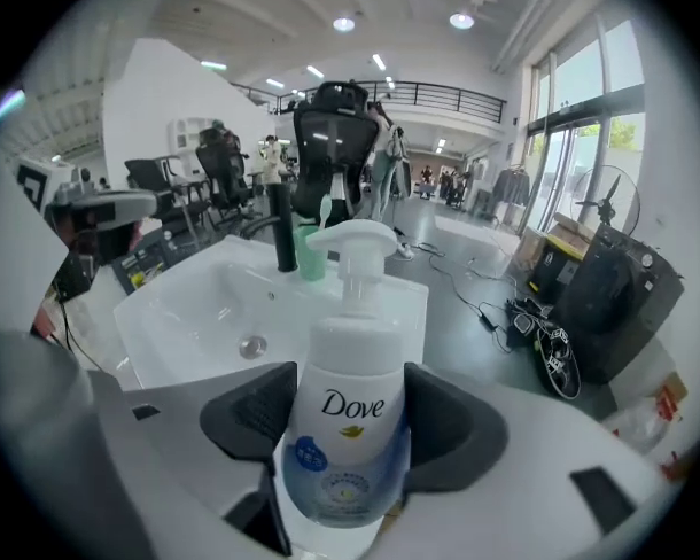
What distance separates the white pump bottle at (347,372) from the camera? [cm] 6.8 cm.
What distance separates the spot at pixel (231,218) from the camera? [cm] 197.6 cm.
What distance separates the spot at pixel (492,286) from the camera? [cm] 134.0 cm.
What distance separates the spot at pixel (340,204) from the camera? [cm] 110.1 cm.
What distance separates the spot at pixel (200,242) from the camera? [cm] 159.5 cm.
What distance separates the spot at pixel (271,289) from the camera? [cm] 34.5 cm.
